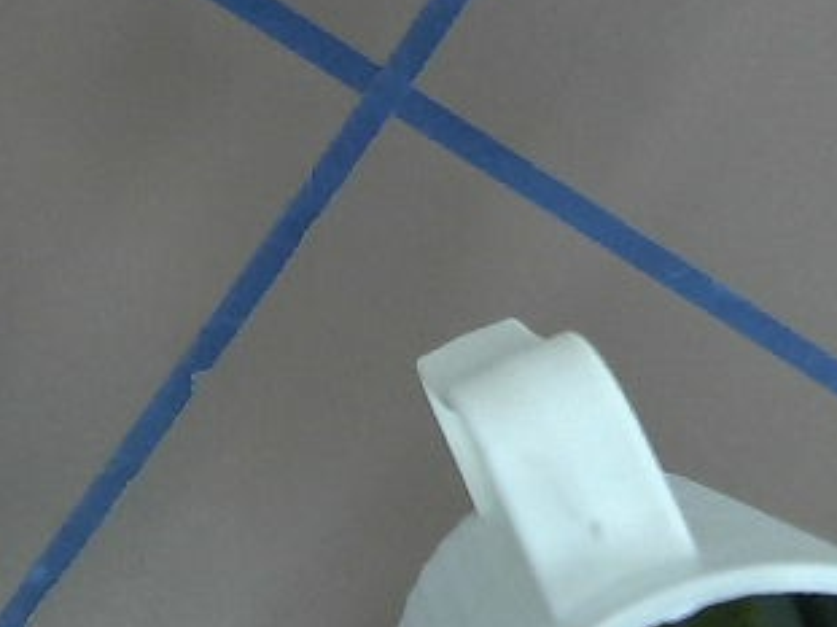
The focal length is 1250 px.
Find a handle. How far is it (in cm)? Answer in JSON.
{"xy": [542, 431], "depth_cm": 14.8}
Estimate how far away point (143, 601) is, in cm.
39.4
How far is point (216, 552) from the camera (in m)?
0.392
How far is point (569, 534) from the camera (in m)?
0.145
